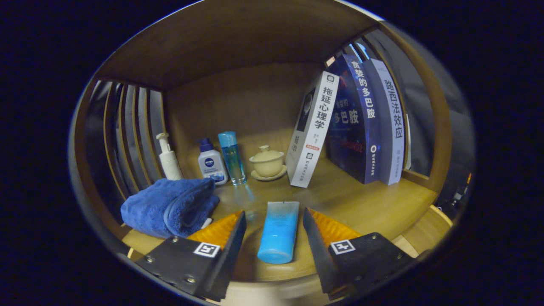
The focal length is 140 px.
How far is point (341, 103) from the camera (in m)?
0.232
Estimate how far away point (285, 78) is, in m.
0.342
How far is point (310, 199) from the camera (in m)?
0.202
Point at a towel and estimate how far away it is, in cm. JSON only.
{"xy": [170, 206], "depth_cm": 12.1}
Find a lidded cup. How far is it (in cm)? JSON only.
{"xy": [267, 161], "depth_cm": 28.6}
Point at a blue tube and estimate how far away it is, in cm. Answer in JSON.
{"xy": [278, 231], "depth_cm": 11.3}
